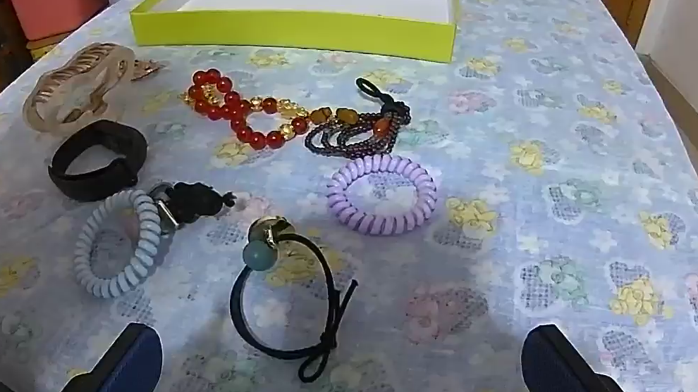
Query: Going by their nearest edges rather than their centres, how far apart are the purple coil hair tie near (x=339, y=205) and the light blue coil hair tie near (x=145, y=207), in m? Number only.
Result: 0.080
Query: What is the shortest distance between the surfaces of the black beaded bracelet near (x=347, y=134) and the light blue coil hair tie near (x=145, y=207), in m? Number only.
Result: 0.091
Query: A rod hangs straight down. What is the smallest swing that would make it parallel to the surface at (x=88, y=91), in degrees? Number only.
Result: 7
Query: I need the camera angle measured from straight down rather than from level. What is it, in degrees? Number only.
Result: 43
